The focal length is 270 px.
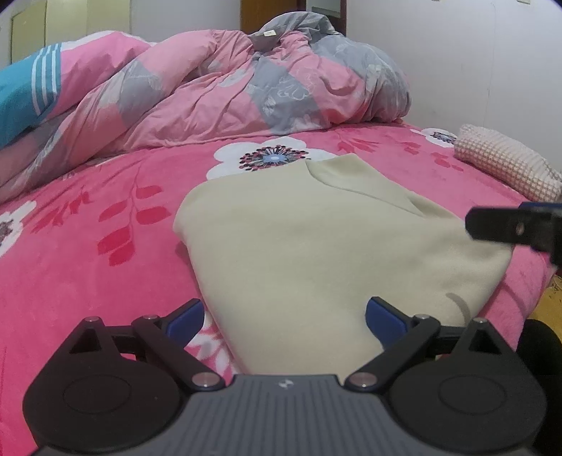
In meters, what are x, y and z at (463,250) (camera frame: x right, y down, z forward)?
(0.147, 0.016, 0.177)

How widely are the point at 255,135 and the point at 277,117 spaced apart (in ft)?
0.227

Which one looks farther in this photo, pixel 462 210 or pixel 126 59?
pixel 126 59

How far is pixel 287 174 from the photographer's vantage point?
0.287m

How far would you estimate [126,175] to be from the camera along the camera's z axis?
1.457 feet

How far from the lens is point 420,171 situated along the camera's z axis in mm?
441

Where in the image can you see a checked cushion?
(508, 159)

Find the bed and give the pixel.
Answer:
[104,245]

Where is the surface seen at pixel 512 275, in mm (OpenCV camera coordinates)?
(247, 47, 202)

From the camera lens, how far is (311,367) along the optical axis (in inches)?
4.54

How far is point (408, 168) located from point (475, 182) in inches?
5.76

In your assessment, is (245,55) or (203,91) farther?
(245,55)

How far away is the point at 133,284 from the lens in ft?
0.700

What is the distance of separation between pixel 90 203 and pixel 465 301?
50.1 cm

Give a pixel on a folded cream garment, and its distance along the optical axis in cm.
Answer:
(319,245), 18.6 cm

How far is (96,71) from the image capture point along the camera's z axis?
1.473 ft

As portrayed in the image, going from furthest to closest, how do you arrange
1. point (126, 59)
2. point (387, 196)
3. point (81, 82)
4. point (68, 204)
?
point (126, 59)
point (81, 82)
point (68, 204)
point (387, 196)

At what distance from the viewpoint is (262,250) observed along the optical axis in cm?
18.4

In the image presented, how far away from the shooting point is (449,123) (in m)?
1.314

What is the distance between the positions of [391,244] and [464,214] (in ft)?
0.692
